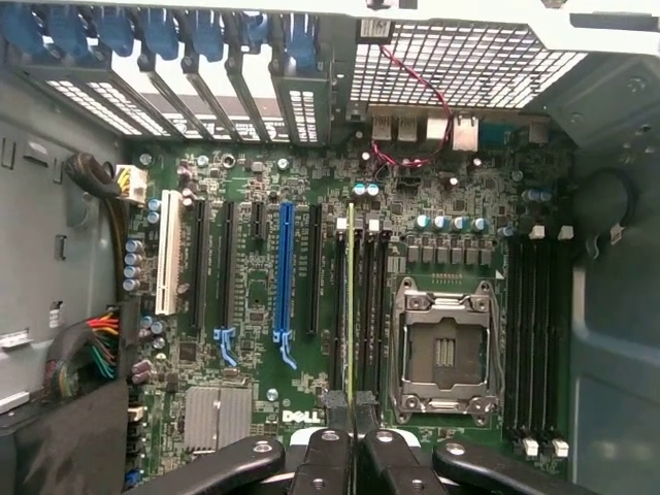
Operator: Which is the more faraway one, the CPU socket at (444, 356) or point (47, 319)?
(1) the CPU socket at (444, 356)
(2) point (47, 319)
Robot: 1
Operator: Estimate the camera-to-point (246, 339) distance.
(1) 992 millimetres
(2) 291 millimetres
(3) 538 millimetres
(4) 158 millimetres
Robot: 2
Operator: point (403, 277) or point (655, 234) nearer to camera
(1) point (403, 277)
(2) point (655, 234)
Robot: 2
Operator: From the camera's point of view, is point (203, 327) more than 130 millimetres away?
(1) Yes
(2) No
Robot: 1
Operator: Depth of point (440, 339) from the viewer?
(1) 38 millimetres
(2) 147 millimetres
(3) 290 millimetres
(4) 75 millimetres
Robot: 3
